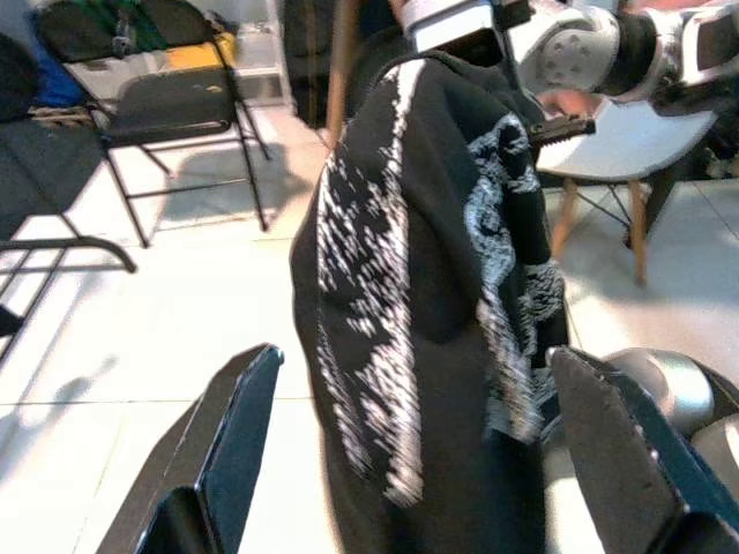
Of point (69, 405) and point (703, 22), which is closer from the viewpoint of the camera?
point (703, 22)

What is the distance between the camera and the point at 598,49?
1.019 feet

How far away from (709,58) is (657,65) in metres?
0.029

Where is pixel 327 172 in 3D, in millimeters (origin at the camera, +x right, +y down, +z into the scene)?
(-21, -48, 218)

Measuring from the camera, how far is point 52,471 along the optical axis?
0.930 meters

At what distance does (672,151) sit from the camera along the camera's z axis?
0.860 meters

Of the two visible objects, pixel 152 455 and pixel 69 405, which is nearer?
pixel 152 455

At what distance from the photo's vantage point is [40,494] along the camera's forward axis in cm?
90.9

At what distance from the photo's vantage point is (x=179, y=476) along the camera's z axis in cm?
6.9

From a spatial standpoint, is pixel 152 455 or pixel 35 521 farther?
pixel 35 521

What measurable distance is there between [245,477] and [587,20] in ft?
1.110

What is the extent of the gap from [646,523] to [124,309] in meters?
1.237

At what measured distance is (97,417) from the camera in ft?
3.227

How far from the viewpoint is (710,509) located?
65mm

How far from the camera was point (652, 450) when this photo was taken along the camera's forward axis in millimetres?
73

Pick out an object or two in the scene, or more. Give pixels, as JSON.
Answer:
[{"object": "shirt", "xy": [428, 278]}]

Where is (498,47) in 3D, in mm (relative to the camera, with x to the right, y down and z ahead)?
(64, -116, 237)

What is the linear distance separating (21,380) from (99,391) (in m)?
0.190
